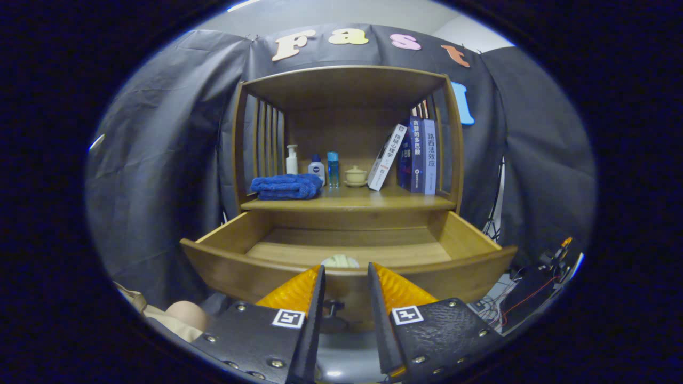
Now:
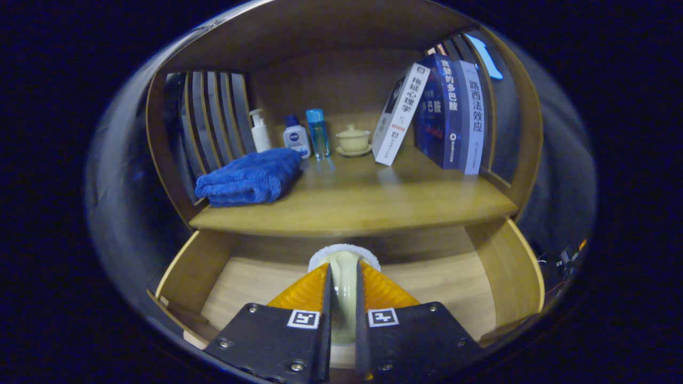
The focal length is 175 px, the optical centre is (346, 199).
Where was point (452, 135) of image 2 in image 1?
[416, 170]
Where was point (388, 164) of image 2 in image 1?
[377, 190]
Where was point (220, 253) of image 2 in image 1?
[253, 235]
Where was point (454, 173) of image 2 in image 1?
[418, 194]
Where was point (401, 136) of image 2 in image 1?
[386, 172]
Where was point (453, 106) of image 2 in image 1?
[417, 152]
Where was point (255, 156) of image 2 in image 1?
[293, 175]
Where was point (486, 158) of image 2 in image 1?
[438, 182]
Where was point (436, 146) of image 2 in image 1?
[408, 179]
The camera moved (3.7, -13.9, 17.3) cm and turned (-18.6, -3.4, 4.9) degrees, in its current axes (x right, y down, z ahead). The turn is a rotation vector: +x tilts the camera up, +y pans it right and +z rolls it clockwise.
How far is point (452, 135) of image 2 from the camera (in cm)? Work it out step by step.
Match in image 1: (416, 170)
Lens distortion: too large to triangulate
Depth by eye: about 25.1 cm
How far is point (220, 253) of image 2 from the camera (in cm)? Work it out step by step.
Match in image 1: (253, 235)
Lens distortion: too large to triangulate
Depth by eye: about 27.7 cm
